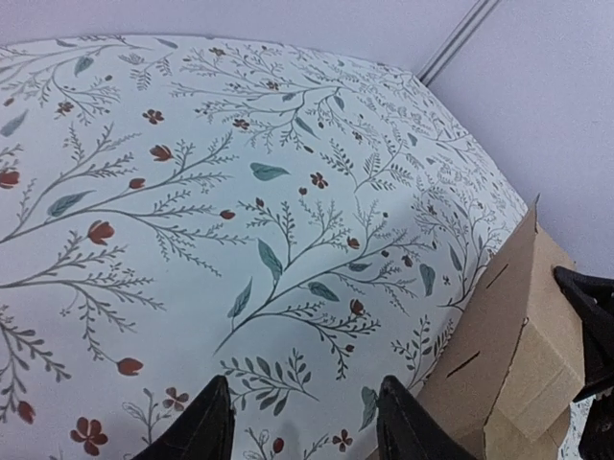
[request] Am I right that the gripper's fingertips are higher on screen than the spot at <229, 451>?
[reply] Yes.
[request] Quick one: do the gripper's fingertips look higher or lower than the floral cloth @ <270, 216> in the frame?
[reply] Lower.
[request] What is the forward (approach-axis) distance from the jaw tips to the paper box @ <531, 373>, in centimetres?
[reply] Roughly 1.9 cm.
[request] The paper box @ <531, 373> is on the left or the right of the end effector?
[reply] Right.
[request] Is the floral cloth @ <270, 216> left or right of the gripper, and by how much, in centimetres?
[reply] 2.4 cm to the left.
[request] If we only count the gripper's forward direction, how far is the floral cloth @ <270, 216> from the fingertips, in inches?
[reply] Roughly 5.6 in.
